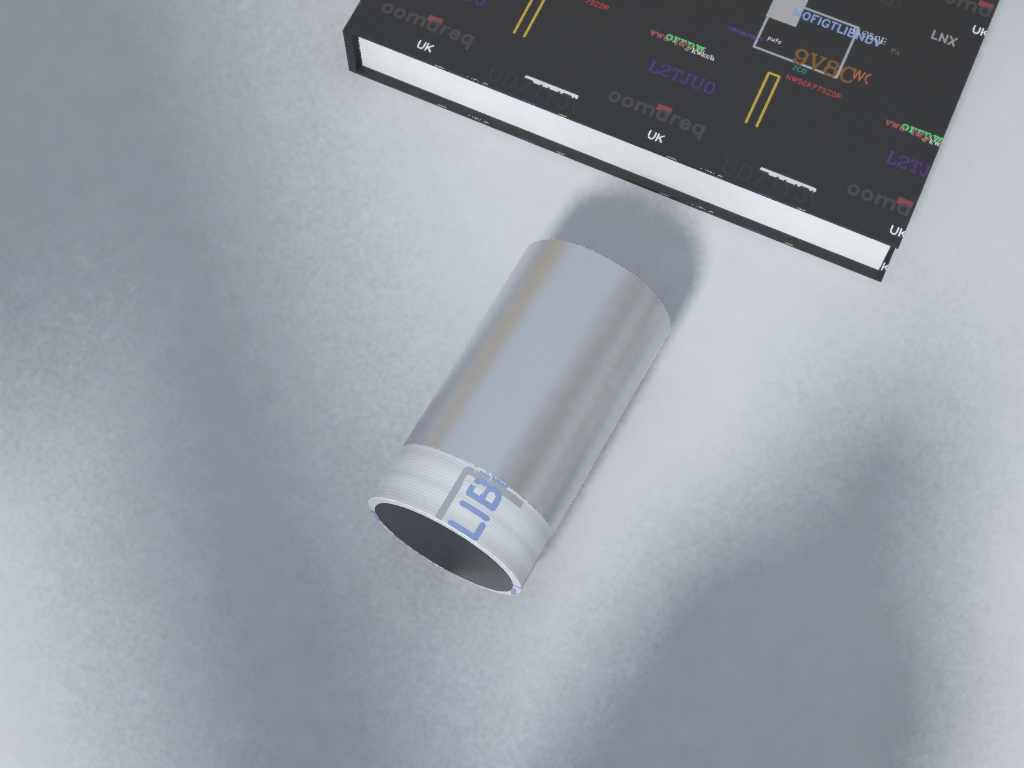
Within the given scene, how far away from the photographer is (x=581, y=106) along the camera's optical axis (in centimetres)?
32.7

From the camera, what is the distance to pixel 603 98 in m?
0.327

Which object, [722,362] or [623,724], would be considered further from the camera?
[722,362]

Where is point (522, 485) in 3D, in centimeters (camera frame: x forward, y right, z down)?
(28.0, 0.2, 1.8)

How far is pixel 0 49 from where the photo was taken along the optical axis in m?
0.351

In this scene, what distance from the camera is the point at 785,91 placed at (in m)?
0.328

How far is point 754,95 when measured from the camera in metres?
0.328

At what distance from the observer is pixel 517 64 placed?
0.330 meters

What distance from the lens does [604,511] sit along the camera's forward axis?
0.310 m

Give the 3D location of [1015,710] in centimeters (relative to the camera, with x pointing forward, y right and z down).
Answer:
(29.6, 9.6, 6.2)

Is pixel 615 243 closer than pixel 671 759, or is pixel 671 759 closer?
pixel 671 759

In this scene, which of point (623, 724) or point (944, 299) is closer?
point (623, 724)

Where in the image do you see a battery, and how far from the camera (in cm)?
[522,415], 28.3 cm

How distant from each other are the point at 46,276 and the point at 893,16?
0.189m

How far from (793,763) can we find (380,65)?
172mm

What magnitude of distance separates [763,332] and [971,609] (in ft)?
0.228

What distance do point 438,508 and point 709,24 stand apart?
12.8cm

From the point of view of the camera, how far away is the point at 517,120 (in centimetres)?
34.0
